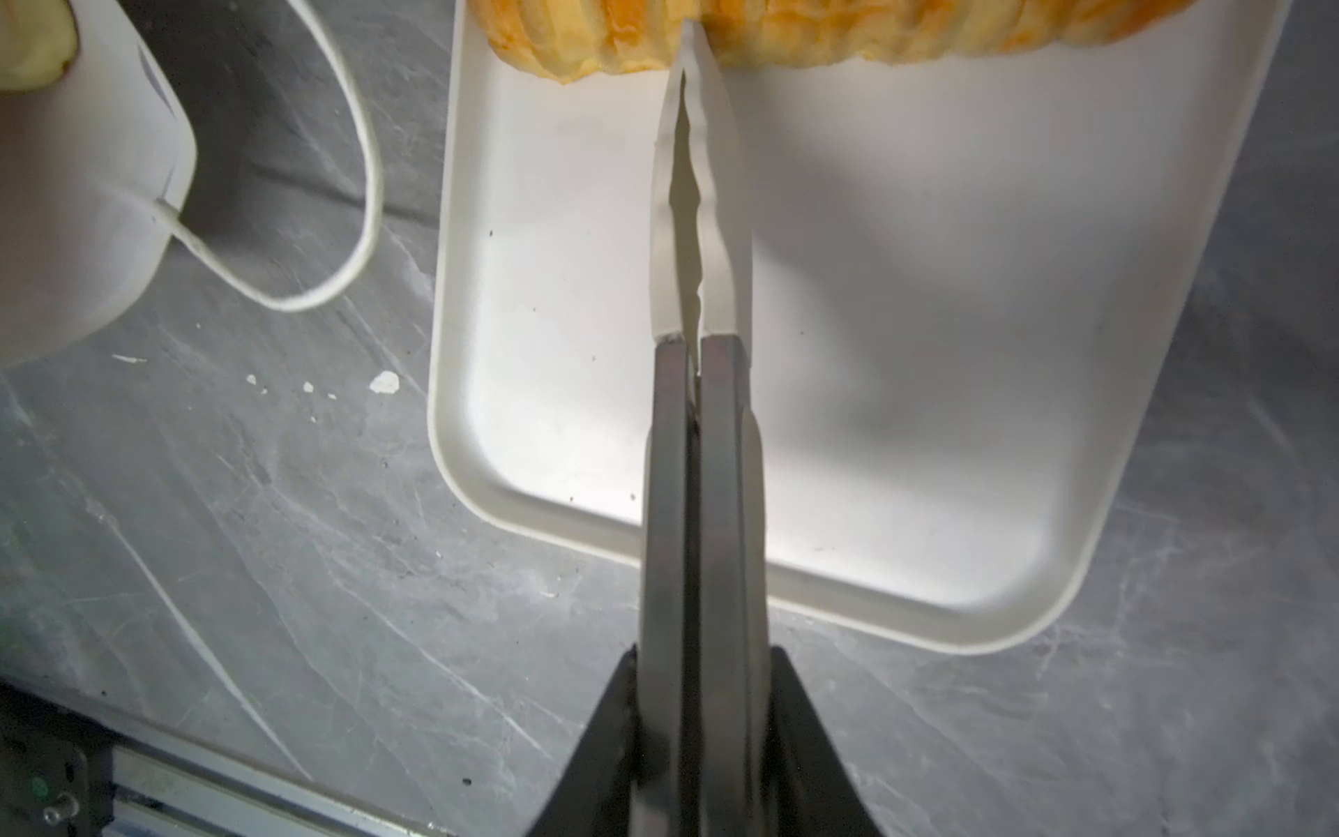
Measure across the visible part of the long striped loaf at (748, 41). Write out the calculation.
Physical size ≈ 17.3 cm
Edge pixels: (489, 41), (1112, 41)
Size in pixels = 1112 - 489 = 623 px
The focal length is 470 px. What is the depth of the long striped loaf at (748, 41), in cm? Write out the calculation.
Depth = focal length × physical size / size in pixels = 470 × 17.3 / 623 = 13.1 cm
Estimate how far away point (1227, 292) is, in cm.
13.7
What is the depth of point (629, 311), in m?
0.16
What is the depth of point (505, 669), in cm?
19.7
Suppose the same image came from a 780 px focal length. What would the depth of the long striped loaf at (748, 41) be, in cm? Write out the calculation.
Depth = focal length × physical size / size in pixels = 780 × 17.3 / 623 = 21.7 cm
